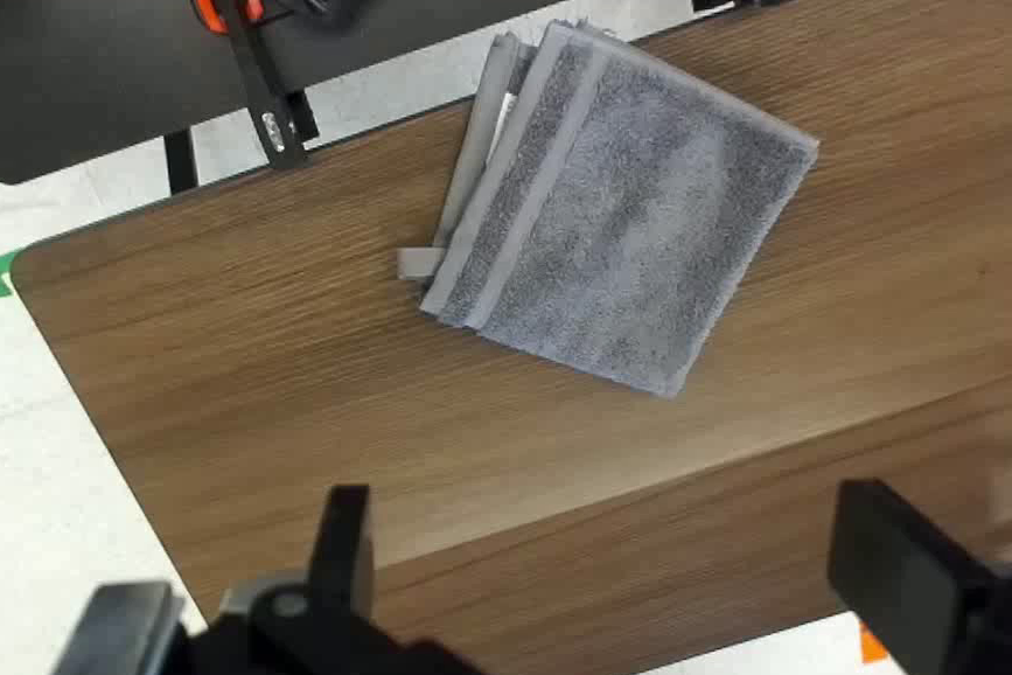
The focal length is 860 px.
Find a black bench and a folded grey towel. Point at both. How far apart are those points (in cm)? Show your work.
Black bench: pixel (77, 82), depth ≈ 45.8 cm
Folded grey towel: pixel (626, 222), depth ≈ 49.1 cm
Gap in the image plane ≈ 30.6 cm
Depth gap = 49.1 - 45.8 = 3.3 cm
Total distance = √(gap in the image plane² + depth gap²) = √(30.6² + 3.3²) = 30.8 cm
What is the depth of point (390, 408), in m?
0.551
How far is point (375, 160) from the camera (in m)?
0.483
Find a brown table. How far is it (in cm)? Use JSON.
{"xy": [217, 385], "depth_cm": 53.3}
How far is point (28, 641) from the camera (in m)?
1.473
